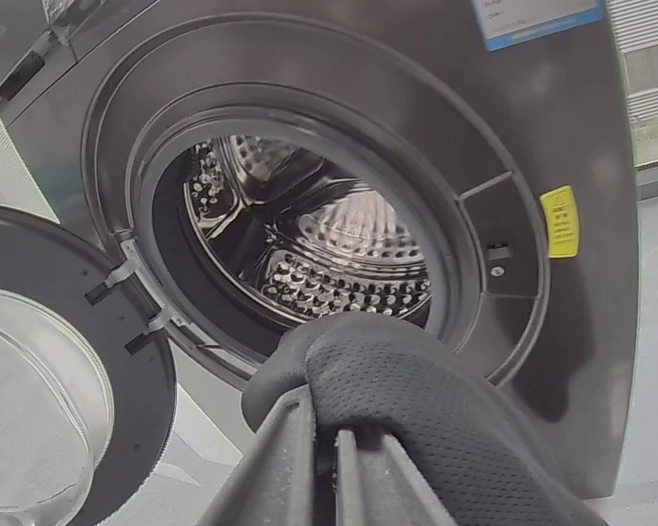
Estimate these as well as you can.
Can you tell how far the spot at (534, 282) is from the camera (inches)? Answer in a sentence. In this image, the depth of the spot at (534, 282) is roughly 11.2 inches.
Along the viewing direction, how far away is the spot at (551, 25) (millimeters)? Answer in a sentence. Along the camera's viewing axis, the spot at (551, 25) is 173 millimeters out.
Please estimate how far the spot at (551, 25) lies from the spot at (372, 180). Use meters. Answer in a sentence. In the real scene, the spot at (551, 25) and the spot at (372, 180) are separated by 0.148 meters, point to point.
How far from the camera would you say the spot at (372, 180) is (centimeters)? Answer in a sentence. From the lens, the spot at (372, 180) is about 27.2 centimeters away.
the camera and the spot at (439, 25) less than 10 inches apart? Yes
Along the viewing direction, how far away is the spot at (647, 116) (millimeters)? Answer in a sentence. The distance from the camera to the spot at (647, 116) is 822 millimeters.
